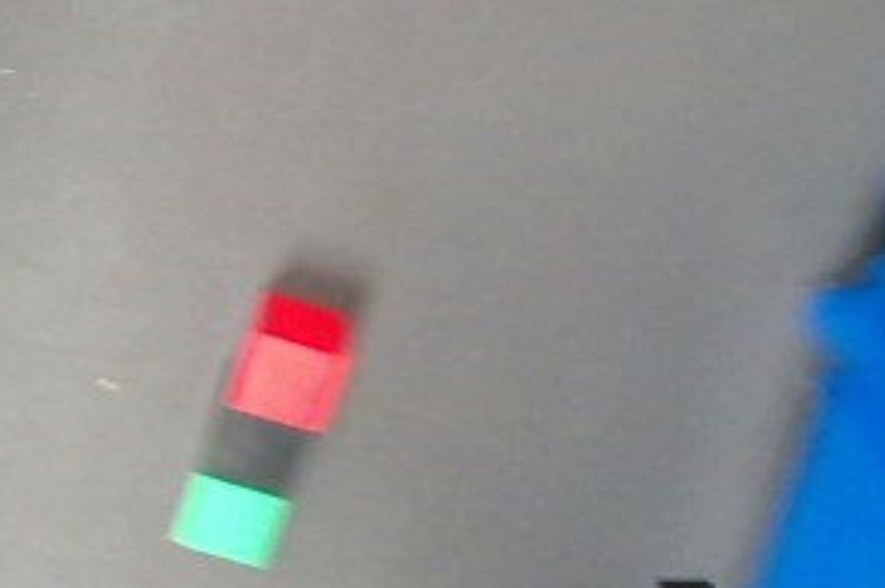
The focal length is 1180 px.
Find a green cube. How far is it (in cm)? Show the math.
Location: (228, 522)
Edge pixels: (181, 506), (279, 535)
Apparent size = sqrt((279 - 181)^2 + (535 - 506)^2) = 102 px
Physical size: about 4.4 cm
Distance = focal length * physical size / apparent size = 1180 * 4.4 / 102 = 50.9 cm
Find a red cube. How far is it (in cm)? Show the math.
Location: (298, 350)
Edge pixels: (272, 420), (314, 303)
Apparent size = sqrt((314 - 272)^2 + (420 - 303)^2) = 124 px
Physical size: about 5.0 cm
Distance = focal length * physical size / apparent size = 1180 * 5.0 / 124 = 47.6 cm
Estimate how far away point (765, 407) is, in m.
0.493
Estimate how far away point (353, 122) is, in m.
0.447
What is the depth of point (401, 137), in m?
0.449
